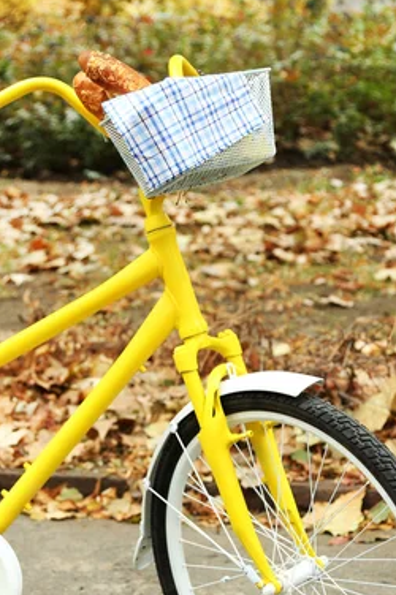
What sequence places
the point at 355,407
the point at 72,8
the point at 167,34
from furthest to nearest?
the point at 72,8 > the point at 167,34 > the point at 355,407

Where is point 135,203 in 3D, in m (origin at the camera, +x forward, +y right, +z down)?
(7.15, -0.35, -0.53)

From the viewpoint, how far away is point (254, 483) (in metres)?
2.90

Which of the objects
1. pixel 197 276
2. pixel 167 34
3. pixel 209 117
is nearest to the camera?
pixel 209 117

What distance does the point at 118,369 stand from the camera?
257cm

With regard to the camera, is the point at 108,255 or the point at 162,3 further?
the point at 162,3

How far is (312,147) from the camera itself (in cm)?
826

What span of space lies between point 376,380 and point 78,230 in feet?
9.39

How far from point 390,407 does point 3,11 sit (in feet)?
29.0

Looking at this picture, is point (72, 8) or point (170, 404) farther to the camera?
point (72, 8)

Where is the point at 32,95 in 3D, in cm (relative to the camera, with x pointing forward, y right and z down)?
(844, -109, -133)

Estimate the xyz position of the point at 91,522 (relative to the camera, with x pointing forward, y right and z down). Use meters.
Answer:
(3.69, -0.31, 0.66)

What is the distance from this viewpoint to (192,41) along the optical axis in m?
8.70

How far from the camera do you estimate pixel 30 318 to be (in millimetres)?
5011

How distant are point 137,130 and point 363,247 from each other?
3.91 meters

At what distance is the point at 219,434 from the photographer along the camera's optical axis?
2.46 metres

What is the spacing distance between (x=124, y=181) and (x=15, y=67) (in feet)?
4.49

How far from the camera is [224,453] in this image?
247 cm

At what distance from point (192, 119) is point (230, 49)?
256 inches

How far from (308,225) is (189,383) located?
12.7 feet

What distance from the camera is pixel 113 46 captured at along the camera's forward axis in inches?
346

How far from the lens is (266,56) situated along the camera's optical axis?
8.55 m

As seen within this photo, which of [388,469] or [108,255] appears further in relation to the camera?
[108,255]
